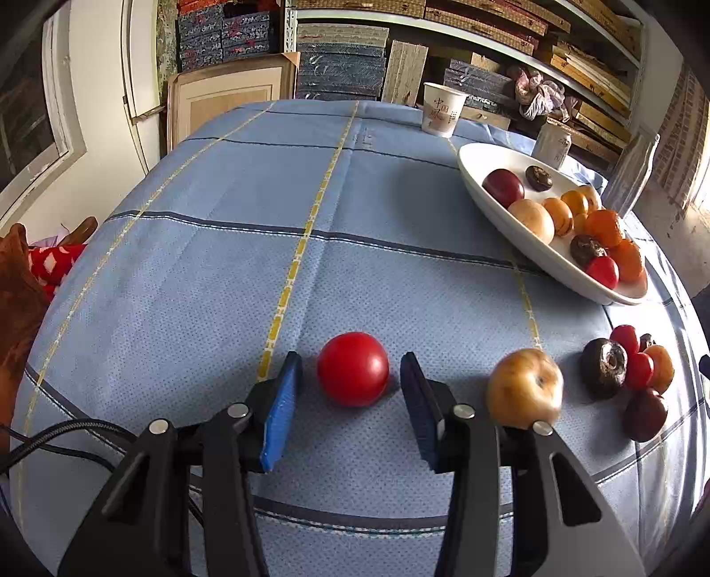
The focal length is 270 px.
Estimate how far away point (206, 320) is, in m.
0.134
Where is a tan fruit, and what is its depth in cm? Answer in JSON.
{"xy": [523, 393], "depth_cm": 9.4}
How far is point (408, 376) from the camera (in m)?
0.106
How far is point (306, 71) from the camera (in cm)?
90.9
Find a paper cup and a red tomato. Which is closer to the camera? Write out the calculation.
Paper cup: at (442, 100), depth: about 32.0 cm
Red tomato: at (353, 365), depth: about 10.6 cm
Depths: 10.6 < 32.0
Closer: red tomato
